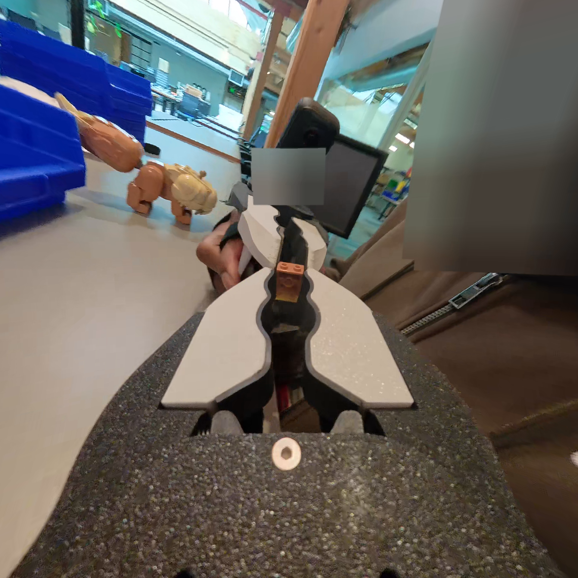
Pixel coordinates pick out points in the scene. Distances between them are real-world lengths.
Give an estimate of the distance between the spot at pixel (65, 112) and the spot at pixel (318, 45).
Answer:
1.633 m
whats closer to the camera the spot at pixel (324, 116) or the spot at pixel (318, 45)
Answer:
The spot at pixel (324, 116)
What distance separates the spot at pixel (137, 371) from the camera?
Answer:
0.071 m
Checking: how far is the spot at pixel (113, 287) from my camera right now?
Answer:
0.227 m
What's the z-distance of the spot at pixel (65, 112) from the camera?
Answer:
0.271 m
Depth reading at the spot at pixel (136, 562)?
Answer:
0.037 m
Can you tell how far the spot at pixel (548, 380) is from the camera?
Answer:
0.115 m
